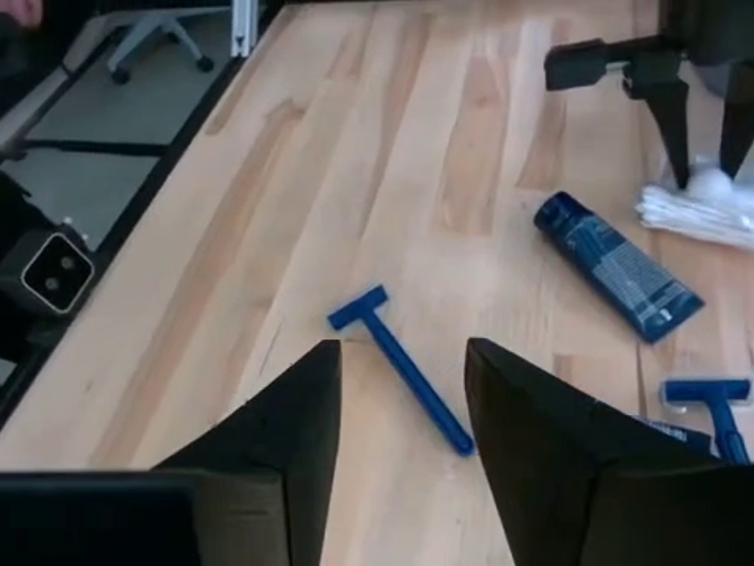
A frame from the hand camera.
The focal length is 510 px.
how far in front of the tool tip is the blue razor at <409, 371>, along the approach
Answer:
6 inches
